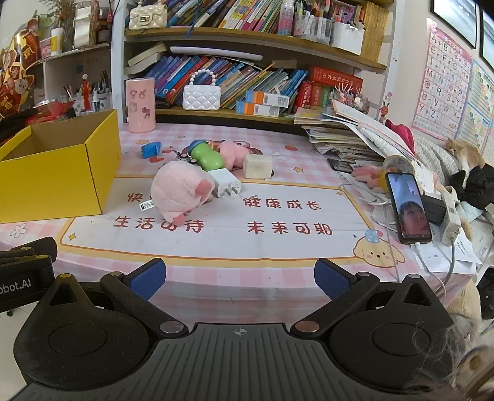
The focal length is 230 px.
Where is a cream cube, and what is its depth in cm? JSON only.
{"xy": [258, 166], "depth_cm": 43.4}
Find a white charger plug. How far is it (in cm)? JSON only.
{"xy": [224, 183], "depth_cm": 37.3}
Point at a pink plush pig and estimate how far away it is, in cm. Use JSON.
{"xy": [179, 191], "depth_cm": 28.3}
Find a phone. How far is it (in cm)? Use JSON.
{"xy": [408, 208], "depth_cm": 35.3}
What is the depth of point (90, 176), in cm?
27.5
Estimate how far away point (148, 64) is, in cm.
62.4
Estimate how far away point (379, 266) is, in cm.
28.5
